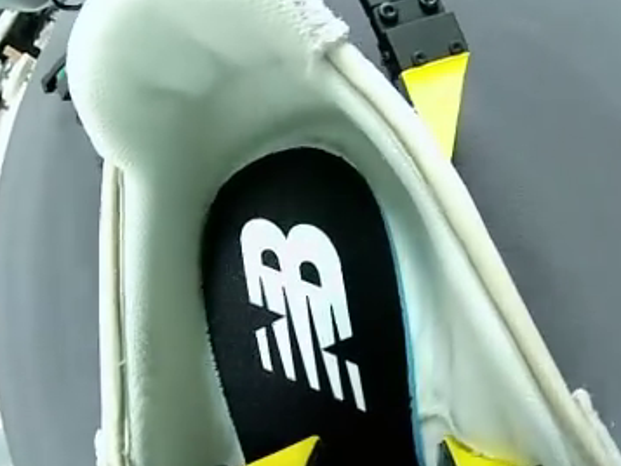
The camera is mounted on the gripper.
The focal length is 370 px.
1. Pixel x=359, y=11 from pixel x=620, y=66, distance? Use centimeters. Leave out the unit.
13.7
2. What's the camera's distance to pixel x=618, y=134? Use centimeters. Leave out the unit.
11.2
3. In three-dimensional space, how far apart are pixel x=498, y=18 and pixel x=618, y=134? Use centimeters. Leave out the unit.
8.3
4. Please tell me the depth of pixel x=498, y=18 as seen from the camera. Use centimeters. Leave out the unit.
14.5
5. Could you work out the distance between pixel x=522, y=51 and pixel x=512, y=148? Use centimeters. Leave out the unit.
5.8
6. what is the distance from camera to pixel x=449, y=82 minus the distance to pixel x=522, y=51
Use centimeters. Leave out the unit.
-4.6
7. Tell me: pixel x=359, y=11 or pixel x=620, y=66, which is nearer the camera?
pixel x=620, y=66
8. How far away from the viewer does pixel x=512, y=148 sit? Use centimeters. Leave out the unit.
12.7
